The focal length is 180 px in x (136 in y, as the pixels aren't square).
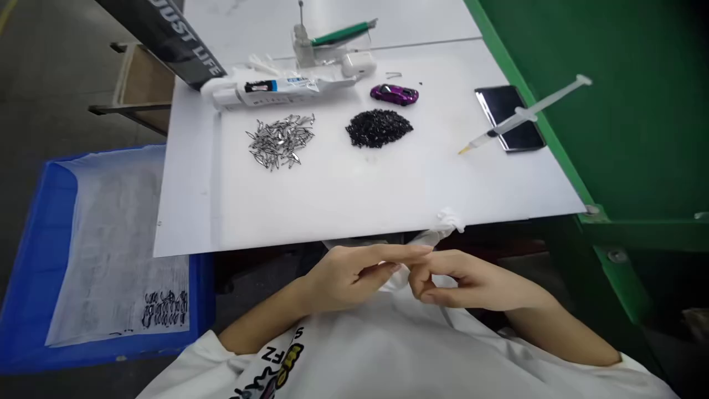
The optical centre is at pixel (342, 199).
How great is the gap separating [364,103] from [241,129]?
0.201 metres

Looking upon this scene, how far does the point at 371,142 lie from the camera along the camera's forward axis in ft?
0.834

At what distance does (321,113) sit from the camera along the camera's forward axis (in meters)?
0.275

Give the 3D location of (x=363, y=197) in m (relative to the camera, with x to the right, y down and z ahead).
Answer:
(0.028, -0.004, 0.236)

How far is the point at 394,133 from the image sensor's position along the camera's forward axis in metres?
0.253

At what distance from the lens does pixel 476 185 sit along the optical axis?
0.237 m

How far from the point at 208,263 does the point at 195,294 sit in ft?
0.256

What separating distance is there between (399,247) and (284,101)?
1.053ft

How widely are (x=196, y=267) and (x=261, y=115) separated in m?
0.397

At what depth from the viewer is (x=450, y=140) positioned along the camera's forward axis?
0.257m

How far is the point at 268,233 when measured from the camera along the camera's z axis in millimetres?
228

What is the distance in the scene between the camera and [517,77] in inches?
12.16

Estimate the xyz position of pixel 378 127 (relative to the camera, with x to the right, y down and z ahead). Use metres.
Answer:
(0.052, -0.138, 0.250)

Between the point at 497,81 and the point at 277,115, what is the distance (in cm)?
38.6

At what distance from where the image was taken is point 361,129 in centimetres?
25.5

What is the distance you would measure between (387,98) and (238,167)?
0.266 metres

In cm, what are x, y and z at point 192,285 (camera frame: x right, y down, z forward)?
(-29.2, 22.0, 34.0)

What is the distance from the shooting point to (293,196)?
9.41 inches
